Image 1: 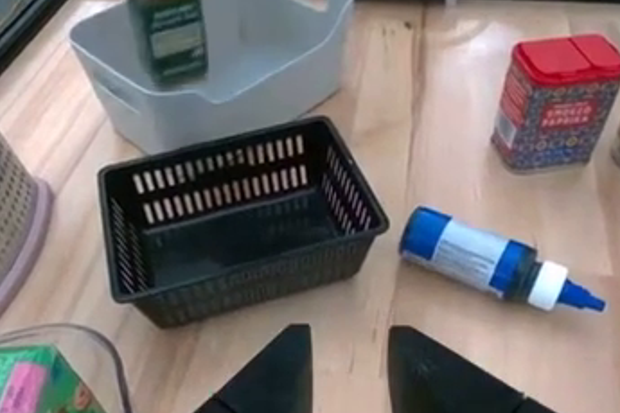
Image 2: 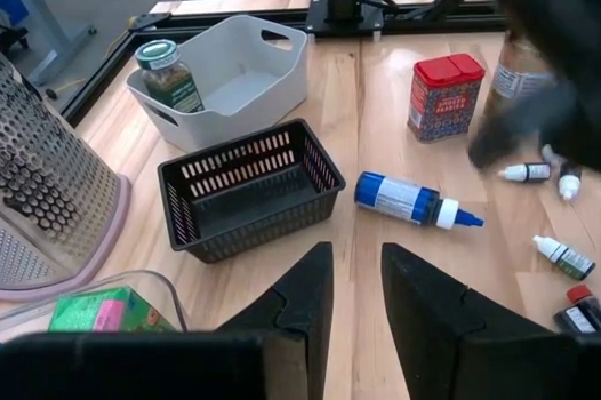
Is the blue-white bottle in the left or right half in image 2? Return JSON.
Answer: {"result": "right"}
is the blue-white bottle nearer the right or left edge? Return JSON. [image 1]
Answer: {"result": "right"}
